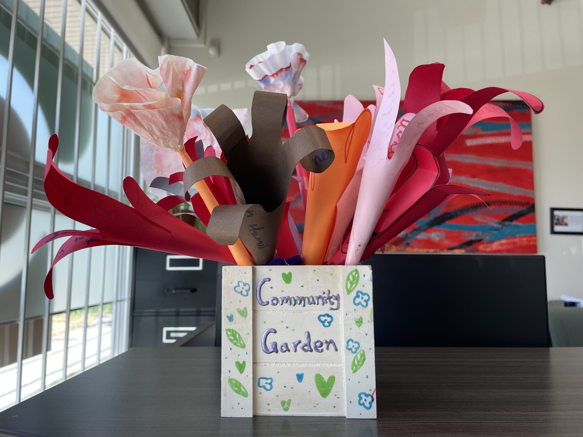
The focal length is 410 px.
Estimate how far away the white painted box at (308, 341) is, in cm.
40.2
